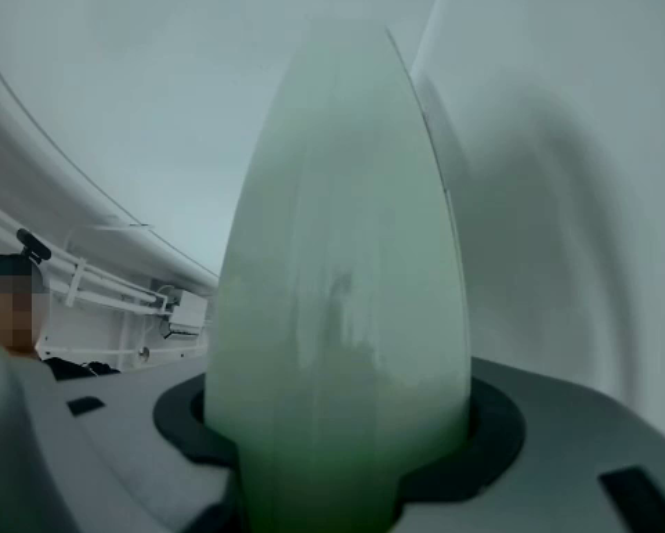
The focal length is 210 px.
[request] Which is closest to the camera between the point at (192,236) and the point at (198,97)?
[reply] the point at (198,97)
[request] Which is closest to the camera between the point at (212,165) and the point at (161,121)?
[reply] the point at (161,121)
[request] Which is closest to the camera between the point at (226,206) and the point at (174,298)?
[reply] the point at (226,206)
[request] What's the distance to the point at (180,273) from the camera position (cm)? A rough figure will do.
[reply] 244 cm
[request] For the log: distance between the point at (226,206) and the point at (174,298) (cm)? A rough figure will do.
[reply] 244 cm
